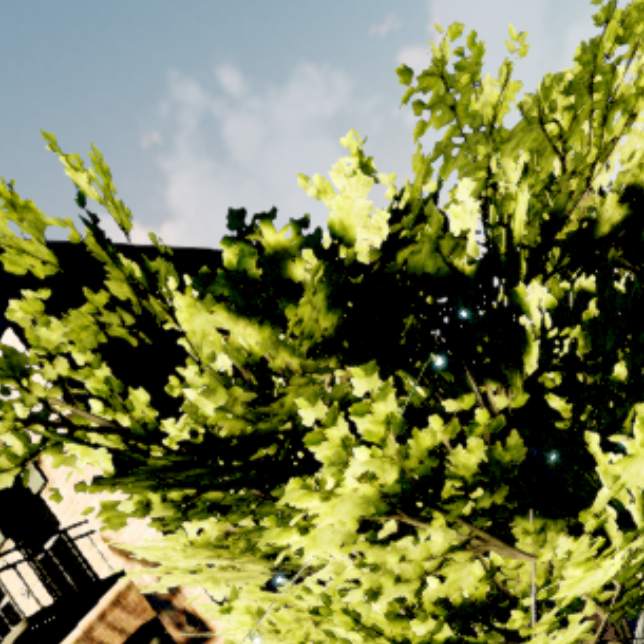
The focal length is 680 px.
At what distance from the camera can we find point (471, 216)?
3728 mm

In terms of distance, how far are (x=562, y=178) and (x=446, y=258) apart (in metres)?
0.91

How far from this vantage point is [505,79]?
3398 millimetres

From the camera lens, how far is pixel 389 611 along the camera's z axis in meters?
4.20

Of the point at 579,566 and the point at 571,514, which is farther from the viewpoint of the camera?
the point at 571,514

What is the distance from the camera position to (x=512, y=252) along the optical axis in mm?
3794

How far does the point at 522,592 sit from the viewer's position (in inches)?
167

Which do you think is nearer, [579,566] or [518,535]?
[579,566]

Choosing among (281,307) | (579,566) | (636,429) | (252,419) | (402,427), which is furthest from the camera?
(281,307)

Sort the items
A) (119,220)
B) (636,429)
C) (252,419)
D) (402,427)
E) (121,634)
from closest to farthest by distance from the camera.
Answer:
(636,429) < (402,427) < (252,419) < (119,220) < (121,634)

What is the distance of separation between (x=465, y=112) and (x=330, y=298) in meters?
1.15

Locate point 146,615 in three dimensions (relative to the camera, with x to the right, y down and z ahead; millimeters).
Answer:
(-2091, 3525, 7751)

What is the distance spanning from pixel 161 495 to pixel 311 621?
2459 millimetres

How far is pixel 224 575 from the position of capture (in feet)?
17.4

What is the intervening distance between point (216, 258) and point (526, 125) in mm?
8721

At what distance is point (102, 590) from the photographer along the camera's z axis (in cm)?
777

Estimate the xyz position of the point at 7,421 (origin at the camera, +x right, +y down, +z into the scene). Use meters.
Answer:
(-1.80, 0.60, 3.97)

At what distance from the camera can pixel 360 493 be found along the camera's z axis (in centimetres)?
313

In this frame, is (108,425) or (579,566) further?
(108,425)

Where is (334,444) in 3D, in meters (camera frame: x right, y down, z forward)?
(0.06, 0.57, 3.04)

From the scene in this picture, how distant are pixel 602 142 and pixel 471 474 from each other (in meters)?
2.17

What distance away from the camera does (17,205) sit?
13.1 ft

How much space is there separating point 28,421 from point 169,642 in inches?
189
